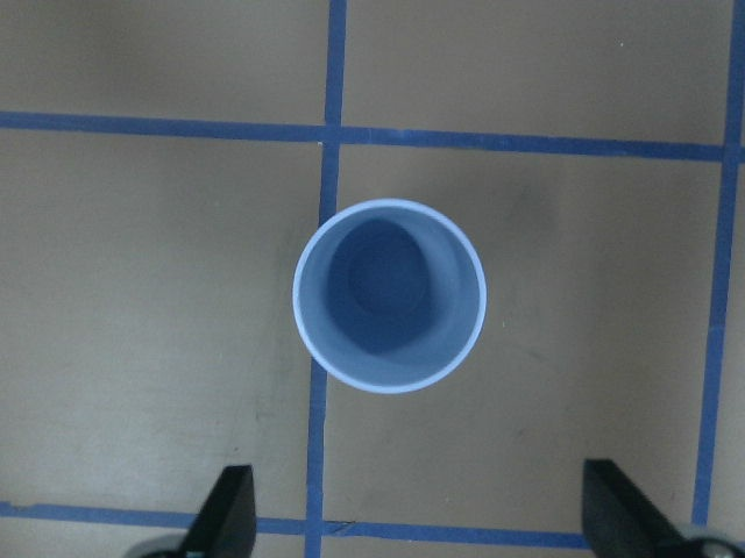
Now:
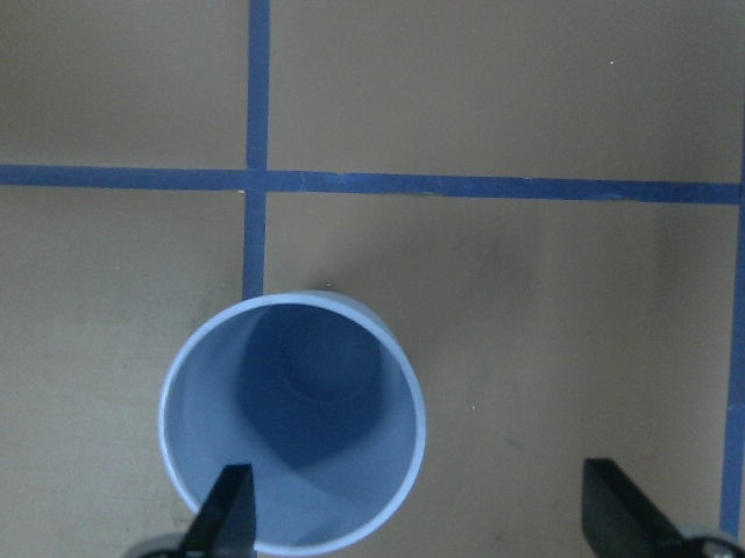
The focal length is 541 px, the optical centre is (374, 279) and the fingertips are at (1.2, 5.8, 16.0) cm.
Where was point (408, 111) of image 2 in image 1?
[456, 81]
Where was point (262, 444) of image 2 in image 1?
[346, 337]
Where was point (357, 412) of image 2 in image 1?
[411, 322]
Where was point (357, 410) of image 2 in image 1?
[411, 321]
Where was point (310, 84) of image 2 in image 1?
[377, 58]
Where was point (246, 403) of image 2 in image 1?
[330, 307]
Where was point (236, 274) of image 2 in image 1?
[314, 211]
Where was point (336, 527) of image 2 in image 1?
[400, 379]
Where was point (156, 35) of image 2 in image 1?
[255, 18]
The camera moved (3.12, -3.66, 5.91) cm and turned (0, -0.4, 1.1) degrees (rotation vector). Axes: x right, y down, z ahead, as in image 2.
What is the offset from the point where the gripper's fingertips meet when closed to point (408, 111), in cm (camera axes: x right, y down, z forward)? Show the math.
Same point in image 1: (456, 81)
Lens distortion: small
Corrected for the turn = (456, 81) rotated by (0, 0.4, -1.1) degrees = (456, 79)
Disparity in x = 456 - 408 = 48 px
Pixels from centre = 456 - 374 = 82 px
Depth = (focal length * move right - pixels from centre * move ahead) / disparity = (541 * 3.12 - 82 * 5.91) / 48 = (1687.92 - 484.62) / 48 = 1203.3 / 48 = 25.1 cm
Right of the camera = (x - centre x) * depth / focal length = (408 - 374) * 25.1 / 541 = 1.6 cm
Down from the camera = (y - centre y) * depth / focal length = (111 - 279) * 25.1 / 541 = -7.8 cm
Offset = (right, down, depth) - fingertips = (1.6, -7.8, 25.1) - (1.2, 5.8, 16.0) = (0.4, -13.6, 9.1) cm
Between the fingers? no
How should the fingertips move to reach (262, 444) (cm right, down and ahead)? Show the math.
Same point in image 1: (346, 337)
Lens distortion: small
Corrected for the turn = (346, 337) rotated by (0, 0.4, -1.1) degrees = (351, 337)
Disparity in y = 337 - 444 = -107 px
Pixels from centre = 337 - 279 = 58 px
Depth = (focal length * move down - pixels from centre * move ahead) / disparity = (541 * (-3.66) - 58 * 5.91) / (-107) = (-1980.06 - 342.78) / (-107) = -2322.84 / (-107) = 21.7 cm
Right of the camera = (x - centre x) * depth / focal length = (262 - 374) * 21.7 / 541 = -4.5 cm
Down from the camera = (y - centre y) * depth / focal length = (444 - 279) * 21.7 / 541 = 6.6 cm
Offset = (right, down, depth) - fingertips = (-4.5, 6.6, 21.7) - (1.2, 5.8, 16.0) = (-5.7, 0.8, 5.7) cm
Between the fingers? no
